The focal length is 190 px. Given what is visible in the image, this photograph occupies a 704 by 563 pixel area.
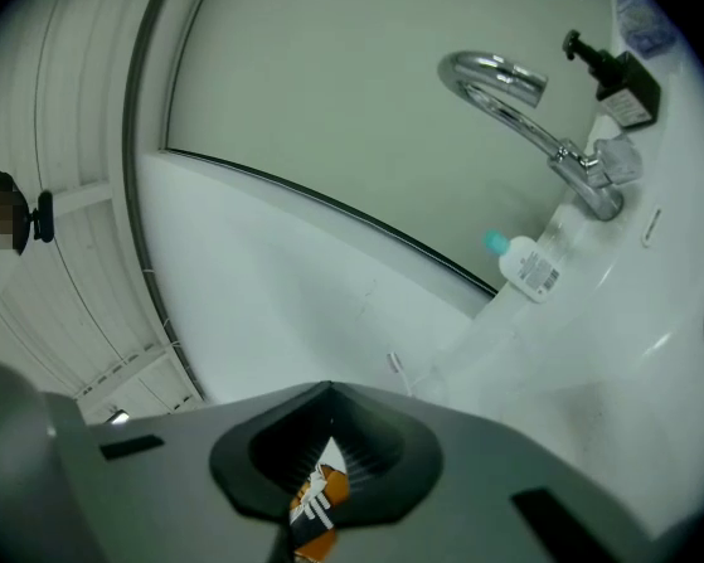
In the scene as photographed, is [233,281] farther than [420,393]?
Yes

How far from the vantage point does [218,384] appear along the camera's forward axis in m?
1.408

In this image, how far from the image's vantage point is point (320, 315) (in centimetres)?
45.8

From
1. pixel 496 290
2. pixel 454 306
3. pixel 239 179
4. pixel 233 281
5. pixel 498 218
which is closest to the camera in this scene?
pixel 454 306

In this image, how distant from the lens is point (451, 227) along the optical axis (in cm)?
42.3

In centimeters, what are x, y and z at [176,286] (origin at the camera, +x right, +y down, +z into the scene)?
(-107.3, 1.8, 90.0)

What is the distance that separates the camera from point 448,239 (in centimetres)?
43.6

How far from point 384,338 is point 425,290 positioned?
0.476ft

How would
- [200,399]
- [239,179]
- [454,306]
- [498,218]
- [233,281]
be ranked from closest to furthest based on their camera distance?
[454,306] → [498,218] → [239,179] → [233,281] → [200,399]

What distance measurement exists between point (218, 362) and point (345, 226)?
1282 mm

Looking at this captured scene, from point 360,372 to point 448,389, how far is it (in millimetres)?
233

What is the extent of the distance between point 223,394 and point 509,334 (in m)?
2.322

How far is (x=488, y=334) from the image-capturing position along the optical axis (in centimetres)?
28.3

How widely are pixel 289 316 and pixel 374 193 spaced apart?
40.4 cm

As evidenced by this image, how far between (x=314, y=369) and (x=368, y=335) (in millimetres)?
271

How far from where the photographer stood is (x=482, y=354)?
291 mm

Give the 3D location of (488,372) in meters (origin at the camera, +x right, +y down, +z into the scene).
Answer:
(0.228, 0.146, 0.262)

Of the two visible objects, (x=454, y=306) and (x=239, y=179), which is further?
(x=239, y=179)

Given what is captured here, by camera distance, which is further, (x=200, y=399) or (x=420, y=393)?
(x=200, y=399)

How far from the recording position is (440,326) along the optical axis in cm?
34.3

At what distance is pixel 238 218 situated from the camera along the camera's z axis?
17.47 inches

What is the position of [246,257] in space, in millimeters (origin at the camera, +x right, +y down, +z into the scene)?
(-299, -71, 492)

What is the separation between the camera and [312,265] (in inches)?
16.01
